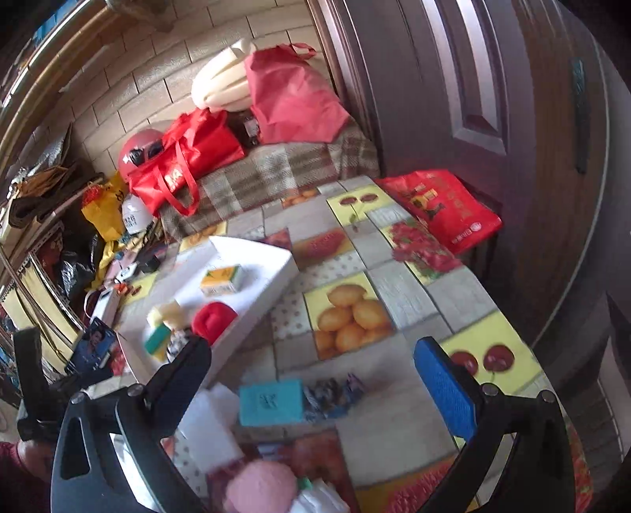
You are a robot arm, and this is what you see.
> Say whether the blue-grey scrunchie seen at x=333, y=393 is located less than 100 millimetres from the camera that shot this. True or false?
False
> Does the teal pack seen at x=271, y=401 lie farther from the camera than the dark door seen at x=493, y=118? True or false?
False
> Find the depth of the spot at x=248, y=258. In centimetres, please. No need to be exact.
I'd say 45 centimetres.
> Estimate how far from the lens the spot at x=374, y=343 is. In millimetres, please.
It's about 263 millimetres away.
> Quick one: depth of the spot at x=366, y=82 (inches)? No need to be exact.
It's 21 inches away.
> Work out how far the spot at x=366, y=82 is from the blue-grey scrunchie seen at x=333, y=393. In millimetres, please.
They're about 745 millimetres apart.
